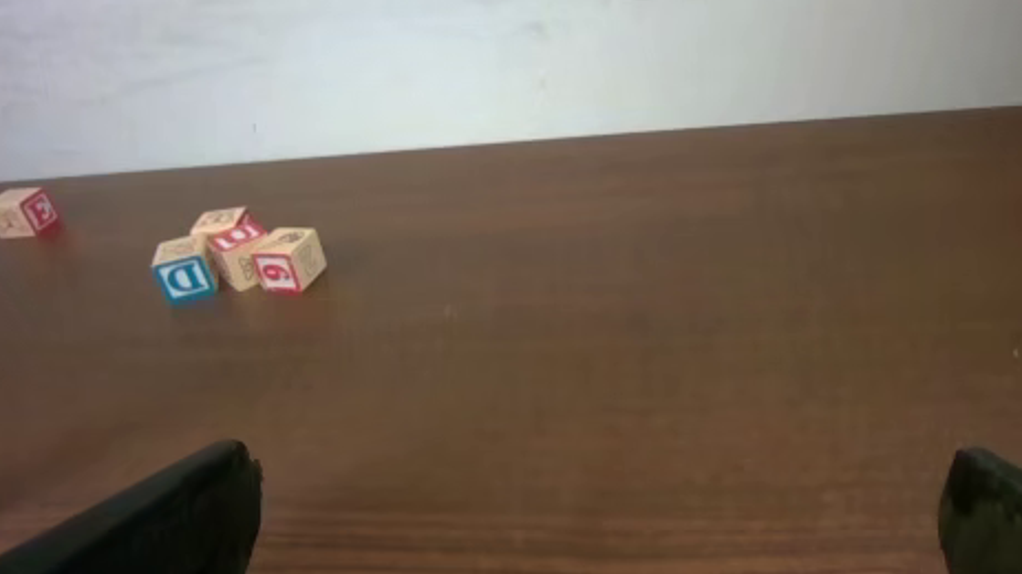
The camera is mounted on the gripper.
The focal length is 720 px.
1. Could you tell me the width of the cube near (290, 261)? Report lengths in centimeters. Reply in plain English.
Around 4.0 centimeters, I'd say.
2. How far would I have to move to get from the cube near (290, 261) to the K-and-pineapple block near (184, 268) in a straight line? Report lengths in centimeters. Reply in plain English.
They're about 7.2 centimeters apart.
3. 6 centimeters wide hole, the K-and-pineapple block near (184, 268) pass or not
Yes
